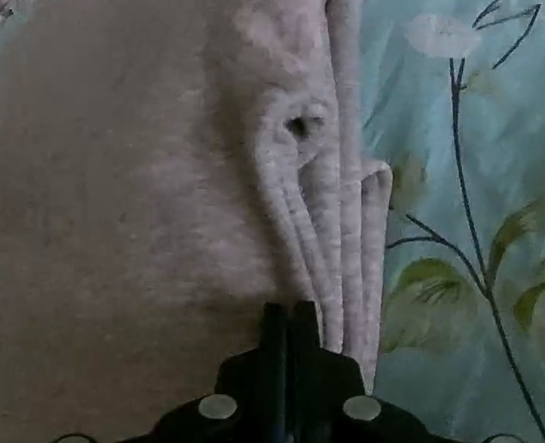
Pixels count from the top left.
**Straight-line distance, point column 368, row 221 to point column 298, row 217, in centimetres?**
2.7 centimetres

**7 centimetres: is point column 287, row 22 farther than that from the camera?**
Yes

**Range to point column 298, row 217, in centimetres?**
12.6 centimetres

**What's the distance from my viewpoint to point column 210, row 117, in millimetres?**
140 millimetres

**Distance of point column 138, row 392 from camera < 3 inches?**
No

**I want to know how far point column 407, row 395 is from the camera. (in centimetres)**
11.7 centimetres

